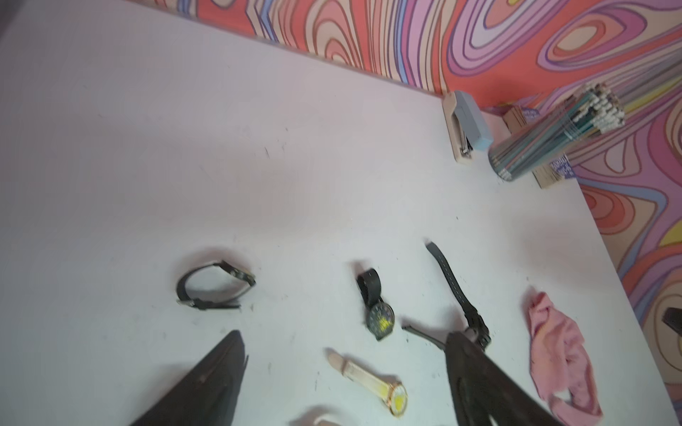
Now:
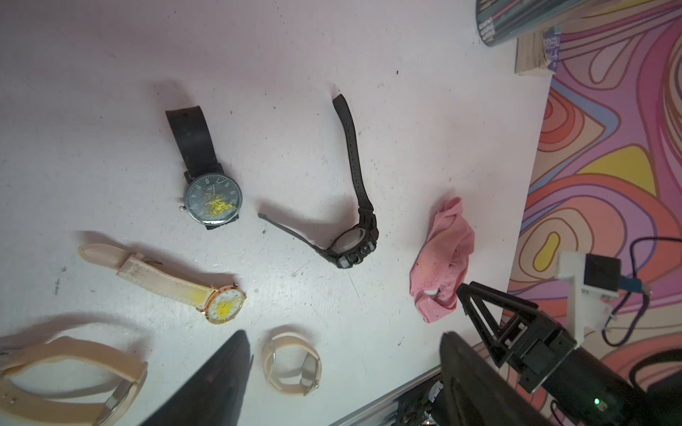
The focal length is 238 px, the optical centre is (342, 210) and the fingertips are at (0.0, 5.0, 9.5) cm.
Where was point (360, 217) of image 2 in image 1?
[467, 320]
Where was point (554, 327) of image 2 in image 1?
out of view
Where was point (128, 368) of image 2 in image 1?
out of view
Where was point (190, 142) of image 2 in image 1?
[373, 287]
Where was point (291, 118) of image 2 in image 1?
[406, 262]
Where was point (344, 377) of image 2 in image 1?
out of view
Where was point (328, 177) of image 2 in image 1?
[436, 295]
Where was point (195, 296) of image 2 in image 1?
[382, 391]
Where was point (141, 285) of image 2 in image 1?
[356, 381]
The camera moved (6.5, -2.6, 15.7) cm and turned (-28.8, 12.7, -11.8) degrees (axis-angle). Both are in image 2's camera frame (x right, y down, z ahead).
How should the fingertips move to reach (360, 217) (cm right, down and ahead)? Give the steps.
Same point in image 1: (467, 320)
Lens distortion: small, but non-square pixels can throw off triangulation
Estimated depth ≈ 26.1 cm
Right of the camera = (x − centre x) × depth / focal length = (360 − 342) × 26.1 / 238 = 2.0 cm
Down from the camera = (y − centre y) × depth / focal length = (217 − 210) × 26.1 / 238 = 0.8 cm
From the fingertips = (right, down, depth) − fingertips = (2.0, 0.8, 26.1) − (0.0, 5.0, 9.5) = (2.0, -4.2, 16.6) cm
Is that point where the fingertips would close? no
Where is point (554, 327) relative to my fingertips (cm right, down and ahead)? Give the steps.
Same point in image 1: out of view, so can't triangulate
Estimated depth ≈ 23.2 cm
Right of the camera ≈ 20.7 cm
Down from the camera ≈ 10.7 cm
From the fingertips = (right, down, depth) − fingertips = (20.7, 10.7, 23.2) − (0.0, 5.0, 9.5) = (20.7, 5.7, 13.7) cm
Is that point where the fingertips would close? no
